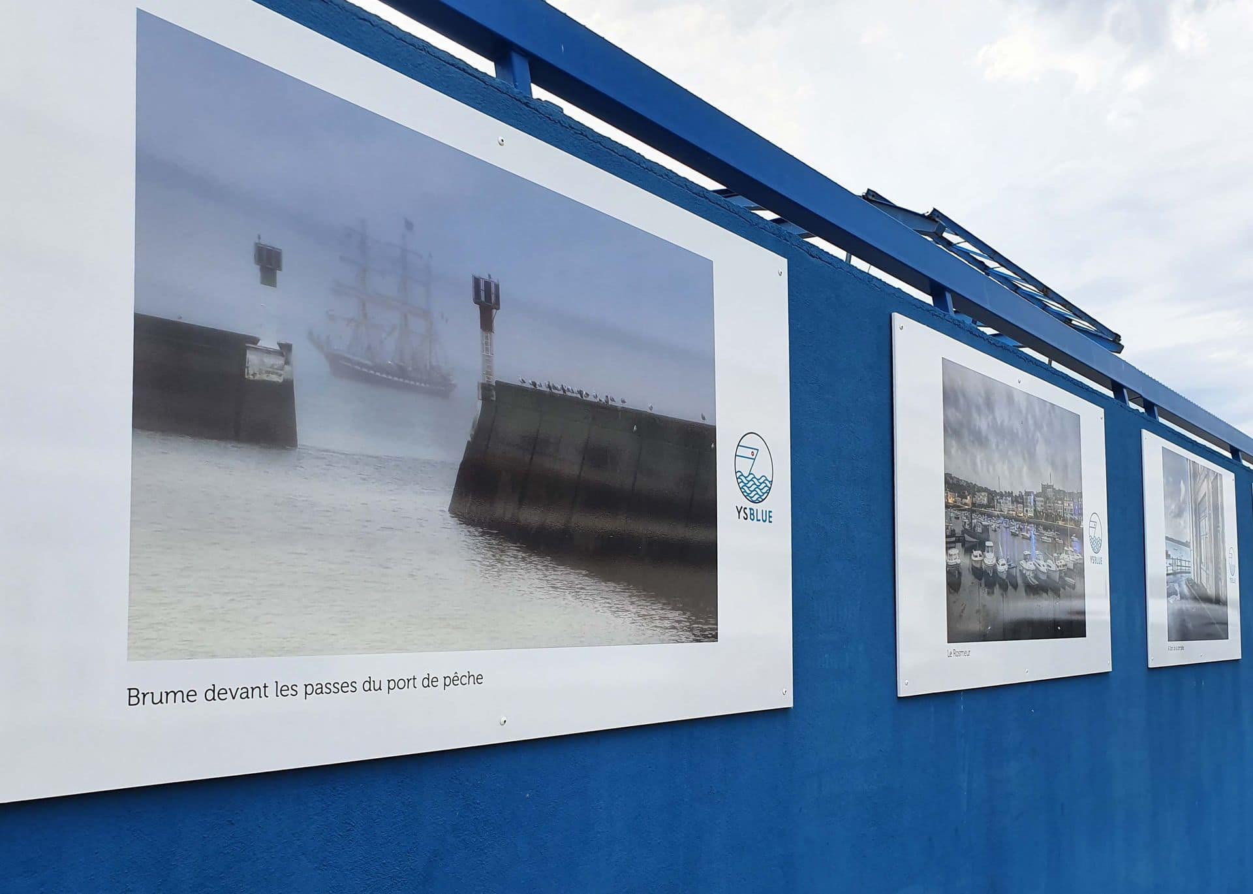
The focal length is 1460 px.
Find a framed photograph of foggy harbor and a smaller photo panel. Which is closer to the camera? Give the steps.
Framed photograph of foggy harbor: pixel (400, 388), depth ≈ 183.2 cm
Smaller photo panel: pixel (994, 519), depth ≈ 332.7 cm
Depths: 183.2 < 332.7
Closer to the camera: framed photograph of foggy harbor
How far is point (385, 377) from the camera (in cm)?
181.6
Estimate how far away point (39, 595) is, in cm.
151.6
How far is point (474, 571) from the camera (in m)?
1.916
